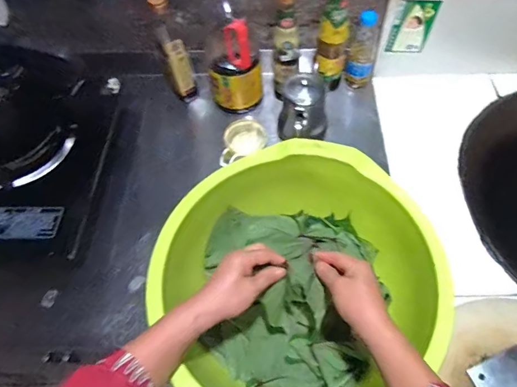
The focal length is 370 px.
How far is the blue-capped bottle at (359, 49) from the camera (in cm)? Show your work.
Edge pixels: (371, 9), (354, 89)
Real size: about 18.8 cm
Apparent size = sqrt((371 - 354)^2 + (89 - 9)^2) = 82 px
Distance = focal length * real size / apparent size = 370 * 18.8 / 82 = 84.8 cm
